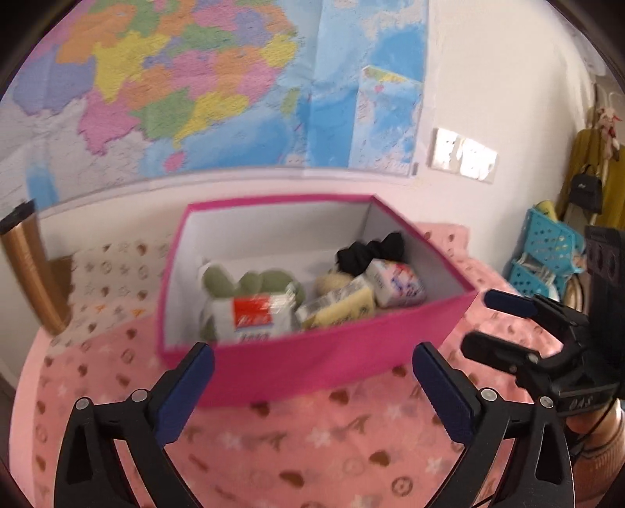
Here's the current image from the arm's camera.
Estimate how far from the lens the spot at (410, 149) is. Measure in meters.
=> 0.374 meters.
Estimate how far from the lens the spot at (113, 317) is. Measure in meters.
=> 0.254 meters.
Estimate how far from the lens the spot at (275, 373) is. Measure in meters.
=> 0.174 meters.
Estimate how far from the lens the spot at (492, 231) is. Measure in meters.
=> 0.576 meters.
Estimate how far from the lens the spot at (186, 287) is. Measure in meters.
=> 0.252 meters.
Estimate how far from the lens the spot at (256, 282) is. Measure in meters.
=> 0.239 meters.
